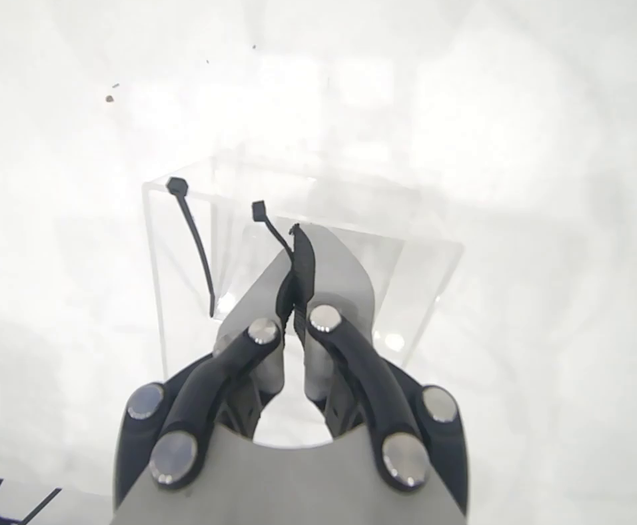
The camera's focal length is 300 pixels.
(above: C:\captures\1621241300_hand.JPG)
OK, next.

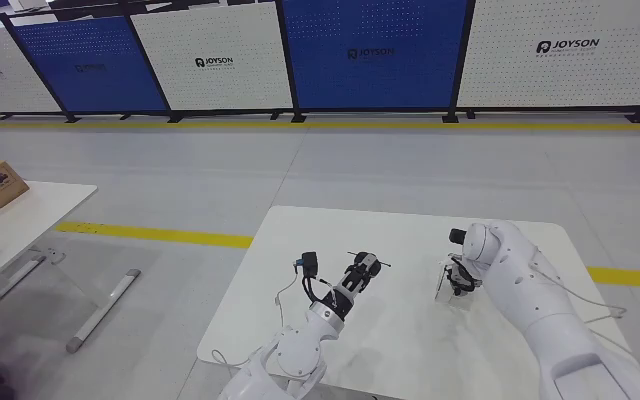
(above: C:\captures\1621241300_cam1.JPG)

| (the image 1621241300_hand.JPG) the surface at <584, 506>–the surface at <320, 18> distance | 28.4 centimeters |
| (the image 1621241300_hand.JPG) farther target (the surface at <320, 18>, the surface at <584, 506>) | The surface at <584, 506> |
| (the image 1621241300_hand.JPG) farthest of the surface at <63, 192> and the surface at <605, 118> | The surface at <63, 192> |
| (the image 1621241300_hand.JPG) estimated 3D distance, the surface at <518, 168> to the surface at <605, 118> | 2.4 centimeters |
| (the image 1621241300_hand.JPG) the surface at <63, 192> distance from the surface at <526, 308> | 20.9 centimeters |
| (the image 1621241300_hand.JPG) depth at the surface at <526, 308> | 13.0 centimeters |
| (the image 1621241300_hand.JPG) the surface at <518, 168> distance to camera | 10.1 centimeters |
